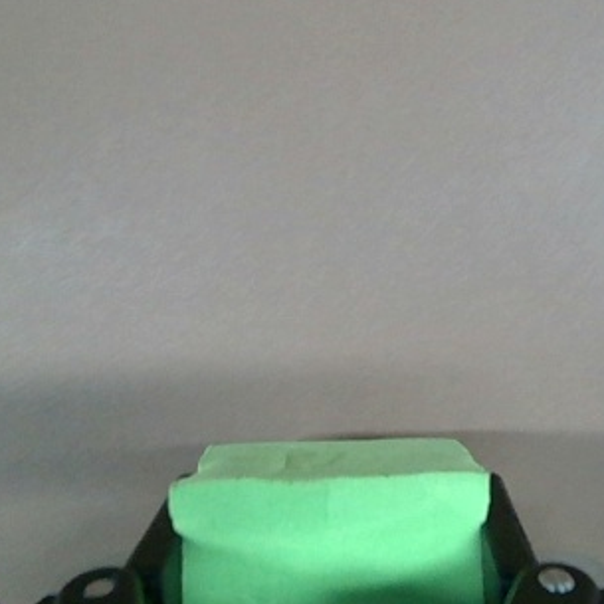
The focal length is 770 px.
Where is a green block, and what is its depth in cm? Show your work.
Location: (333, 587)
Edge pixels: (183, 570), (480, 570)
Apparent size = 480 - 183 = 297 px
Real size ~ 4.9 cm
Distance from the camera = focal length * real size / apparent size = 770 * 4.9 / 297 = 12.7 cm
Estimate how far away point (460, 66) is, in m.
0.223
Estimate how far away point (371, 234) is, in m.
0.221
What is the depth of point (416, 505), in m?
0.127
